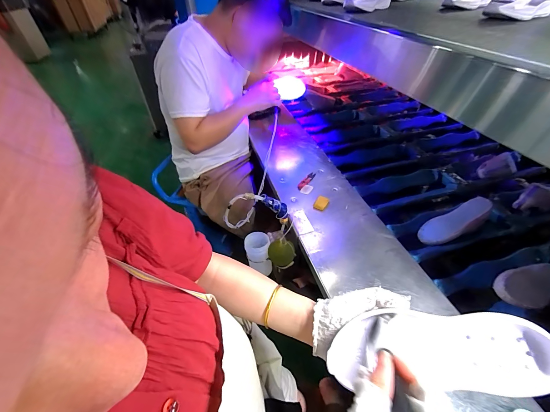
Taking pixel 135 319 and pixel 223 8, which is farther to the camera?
pixel 223 8

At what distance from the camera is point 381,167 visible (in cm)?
101.9

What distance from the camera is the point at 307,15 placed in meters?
0.81

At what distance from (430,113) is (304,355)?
1312mm

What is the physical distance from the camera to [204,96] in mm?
839

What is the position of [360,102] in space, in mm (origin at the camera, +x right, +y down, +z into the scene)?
(494, -599, 1470)

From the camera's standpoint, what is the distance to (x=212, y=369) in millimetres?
231

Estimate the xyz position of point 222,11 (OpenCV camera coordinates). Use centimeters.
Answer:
(-17.1, -64.1, 83.9)

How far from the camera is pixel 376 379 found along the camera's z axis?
0.741 ft

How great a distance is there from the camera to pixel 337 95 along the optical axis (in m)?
1.56

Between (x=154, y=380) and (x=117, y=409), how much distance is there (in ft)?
0.10

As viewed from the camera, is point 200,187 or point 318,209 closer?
point 318,209

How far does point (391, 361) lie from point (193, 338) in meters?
0.18

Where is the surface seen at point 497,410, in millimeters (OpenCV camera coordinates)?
(358, 329, 409)

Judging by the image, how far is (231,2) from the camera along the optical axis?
81.5 centimetres

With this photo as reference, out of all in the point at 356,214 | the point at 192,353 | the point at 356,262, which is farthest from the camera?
the point at 356,214

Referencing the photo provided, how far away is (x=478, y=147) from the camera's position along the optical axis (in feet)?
3.71

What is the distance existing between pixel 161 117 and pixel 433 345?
44.29 inches

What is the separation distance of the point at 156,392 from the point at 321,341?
0.646ft

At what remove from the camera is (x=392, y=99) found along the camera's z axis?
59.14 inches

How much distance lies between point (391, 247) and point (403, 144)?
2.078ft

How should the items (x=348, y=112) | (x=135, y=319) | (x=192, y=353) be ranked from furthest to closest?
(x=348, y=112)
(x=192, y=353)
(x=135, y=319)

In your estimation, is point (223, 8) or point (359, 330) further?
point (223, 8)
